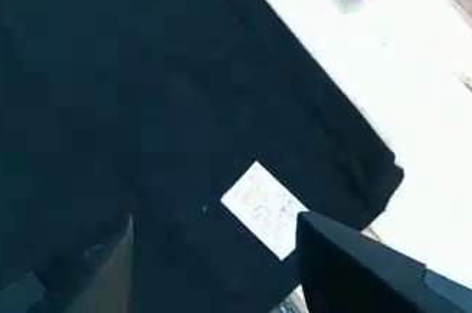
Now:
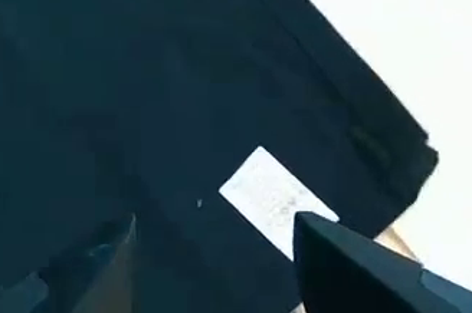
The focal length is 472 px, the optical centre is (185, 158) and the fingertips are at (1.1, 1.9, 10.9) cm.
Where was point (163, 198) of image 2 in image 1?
[171, 205]
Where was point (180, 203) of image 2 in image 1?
[185, 208]
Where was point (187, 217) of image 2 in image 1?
[192, 221]
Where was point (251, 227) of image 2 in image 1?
[248, 232]
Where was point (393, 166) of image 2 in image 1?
[367, 180]
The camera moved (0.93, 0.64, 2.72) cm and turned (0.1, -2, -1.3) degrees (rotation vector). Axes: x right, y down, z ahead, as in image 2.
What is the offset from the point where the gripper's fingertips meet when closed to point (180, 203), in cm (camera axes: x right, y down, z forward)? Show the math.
Match in image 1: (185, 208)
Lens distortion: small
With the camera's turn undone = (185, 208) rotated by (-0.1, 2, 1.3) degrees = (200, 209)
Shift in x = 200 - 180 = 20 px
Pixels from centre = 200 - 185 = 15 px
Depth = (focal length × move right - pixels from centre × move ahead) / shift = (472 × 0.93 - 15 × 2.72) / 20 = (438.96 - 40.8) / 20 = 398.16 / 20 = 19.9 cm
Right of the camera = (x - centre x) × depth / focal length = (180 - 185) × 19.9 / 472 = -0.2 cm
Down from the camera = (y - centre y) × depth / focal length = (203 - 158) × 19.9 / 472 = 1.9 cm
From the fingertips = (right, down, depth) - fingertips = (-0.2, 1.9, 19.9) - (1.1, 1.9, 10.9) = (-1.3, 0.0, 9.0) cm
Between the fingers? no
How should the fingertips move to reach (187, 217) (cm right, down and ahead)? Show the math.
Match in image 1: (192, 221)
Lens distortion: small
With the camera's turn undone = (192, 221) rotated by (-0.1, 2, 1.3) degrees = (207, 222)
Shift in x = 207 - 187 = 20 px
Pixels from centre = 207 - 185 = 22 px
Depth = (focal length × move right - pixels from centre × move ahead) / shift = (472 × 0.93 - 22 × 2.72) / 20 = (438.96 - 59.84) / 20 = 379.12 / 20 = 19.0 cm
Right of the camera = (x - centre x) × depth / focal length = (187 - 185) × 19.0 / 472 = 0.1 cm
Down from the camera = (y - centre y) × depth / focal length = (217 - 158) × 19.0 / 472 = 2.4 cm
From the fingertips = (right, down, depth) - fingertips = (0.1, 2.4, 19.0) - (1.1, 1.9, 10.9) = (-1.0, 0.5, 8.1) cm
Between the fingers? no
